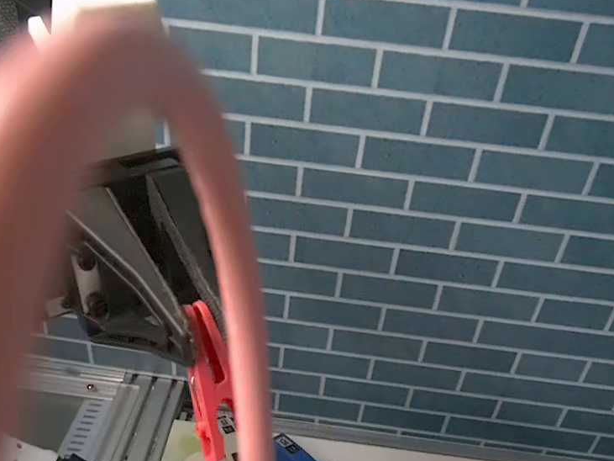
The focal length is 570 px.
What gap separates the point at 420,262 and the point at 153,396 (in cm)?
39.9

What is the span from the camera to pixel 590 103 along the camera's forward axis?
618 mm

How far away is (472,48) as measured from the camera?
0.60m

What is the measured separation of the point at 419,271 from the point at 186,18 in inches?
14.68

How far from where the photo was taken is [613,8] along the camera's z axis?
1.911 ft

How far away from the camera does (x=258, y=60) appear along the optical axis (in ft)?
1.99

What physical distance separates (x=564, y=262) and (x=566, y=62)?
215 millimetres

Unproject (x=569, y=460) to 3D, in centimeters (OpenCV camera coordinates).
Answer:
(36.0, 29.8, 77.3)

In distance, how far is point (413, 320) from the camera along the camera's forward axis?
0.74 meters

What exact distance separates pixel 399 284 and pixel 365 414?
21.2cm

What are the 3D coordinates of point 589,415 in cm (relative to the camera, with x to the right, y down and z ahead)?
(39.4, 24.6, 79.9)

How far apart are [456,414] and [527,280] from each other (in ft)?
0.72

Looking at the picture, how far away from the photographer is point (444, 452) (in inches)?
30.62

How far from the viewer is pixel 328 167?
2.151ft

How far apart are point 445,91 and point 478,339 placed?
12.09 inches

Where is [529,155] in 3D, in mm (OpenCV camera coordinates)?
(236, -69, 644)

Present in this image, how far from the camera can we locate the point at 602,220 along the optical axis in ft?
2.21

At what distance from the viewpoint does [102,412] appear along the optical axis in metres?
0.72
